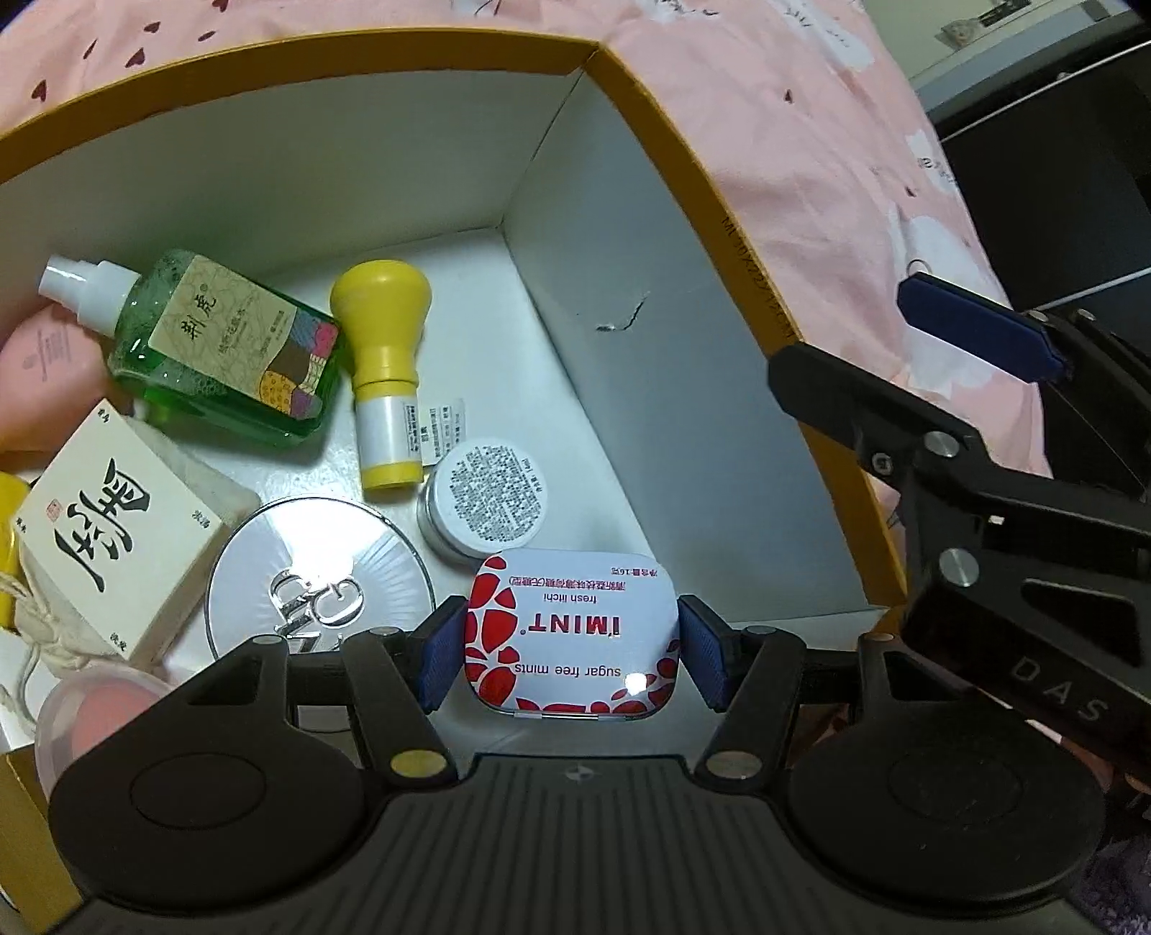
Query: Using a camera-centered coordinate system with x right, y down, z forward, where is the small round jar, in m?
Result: (-0.030, 0.007, 0.174)
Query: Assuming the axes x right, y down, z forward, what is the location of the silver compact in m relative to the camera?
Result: (-0.079, 0.030, 0.147)
